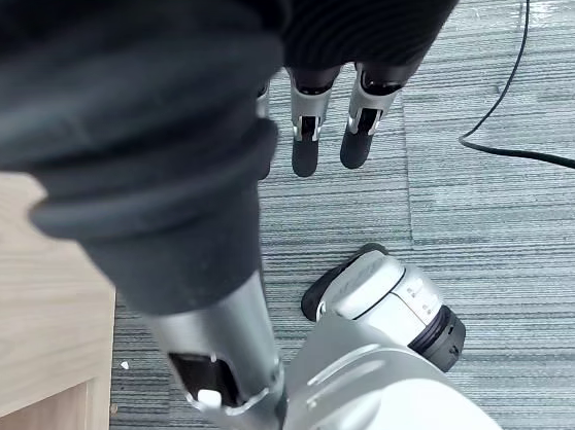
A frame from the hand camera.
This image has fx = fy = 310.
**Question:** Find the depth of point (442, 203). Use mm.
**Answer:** 590

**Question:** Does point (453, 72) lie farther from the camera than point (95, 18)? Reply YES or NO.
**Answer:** YES

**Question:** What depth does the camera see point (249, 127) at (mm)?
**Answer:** 55

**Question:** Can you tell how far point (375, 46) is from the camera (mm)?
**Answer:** 78

